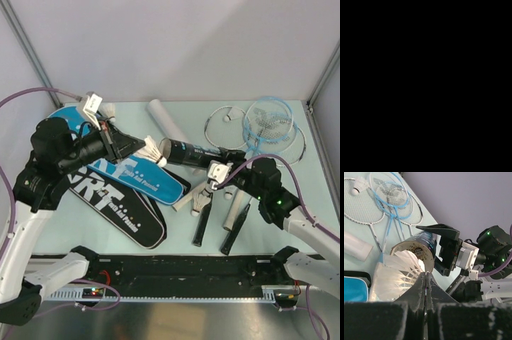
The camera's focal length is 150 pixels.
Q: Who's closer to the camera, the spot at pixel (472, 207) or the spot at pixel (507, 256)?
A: spot at pixel (507, 256)
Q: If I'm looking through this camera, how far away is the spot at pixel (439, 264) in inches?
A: 15.2
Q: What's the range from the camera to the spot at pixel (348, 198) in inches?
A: 24.4
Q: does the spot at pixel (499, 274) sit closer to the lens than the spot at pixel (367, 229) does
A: Yes.
